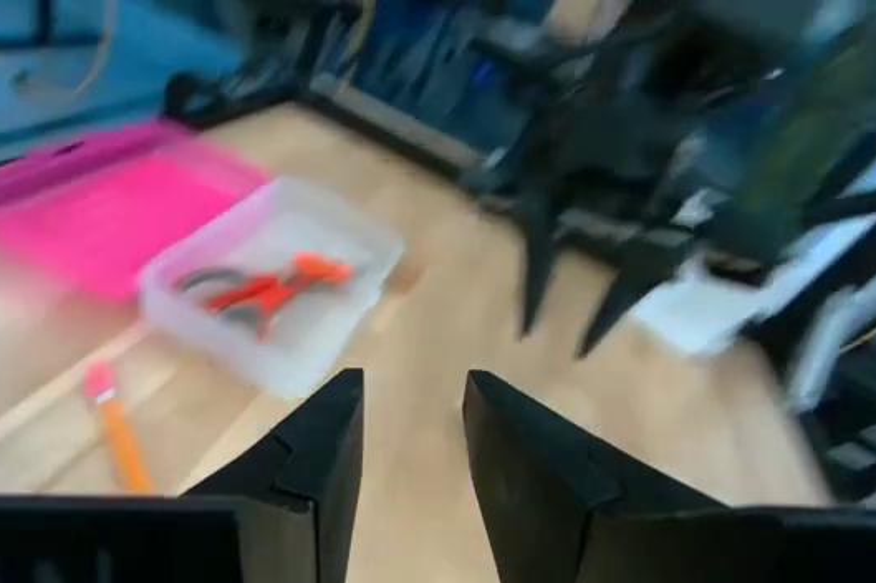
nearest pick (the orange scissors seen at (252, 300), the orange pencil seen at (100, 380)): the orange pencil
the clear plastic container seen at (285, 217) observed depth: 0.518 m
